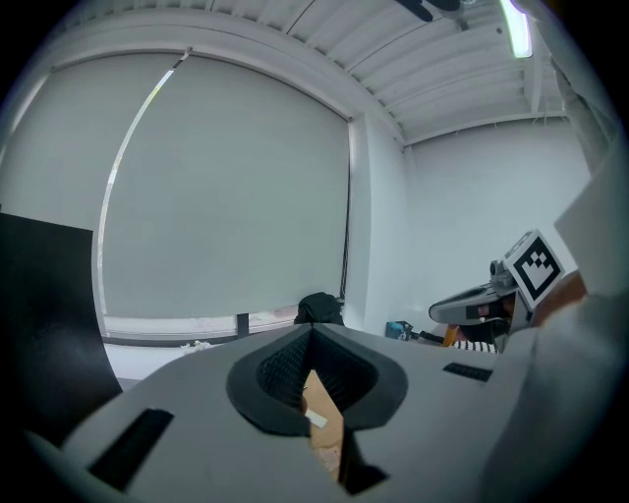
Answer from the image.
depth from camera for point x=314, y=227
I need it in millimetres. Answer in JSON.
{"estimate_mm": 1105}
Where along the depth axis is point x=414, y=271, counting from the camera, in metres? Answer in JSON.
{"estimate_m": 1.69}
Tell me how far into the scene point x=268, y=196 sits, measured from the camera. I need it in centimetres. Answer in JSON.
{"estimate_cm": 88}
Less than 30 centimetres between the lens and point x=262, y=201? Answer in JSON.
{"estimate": false}
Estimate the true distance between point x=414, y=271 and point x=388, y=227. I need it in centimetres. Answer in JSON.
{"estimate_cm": 83}
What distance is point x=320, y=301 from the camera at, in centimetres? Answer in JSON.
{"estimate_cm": 104}
